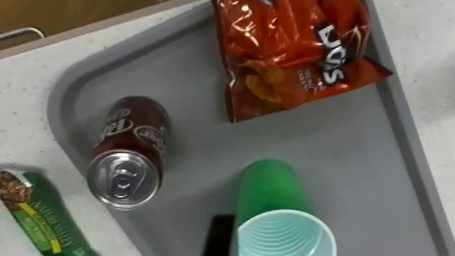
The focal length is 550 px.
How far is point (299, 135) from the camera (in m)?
0.535
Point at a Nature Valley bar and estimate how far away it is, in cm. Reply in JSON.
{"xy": [46, 219], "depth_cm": 52.3}
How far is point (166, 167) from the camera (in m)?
0.535
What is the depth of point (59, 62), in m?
0.476
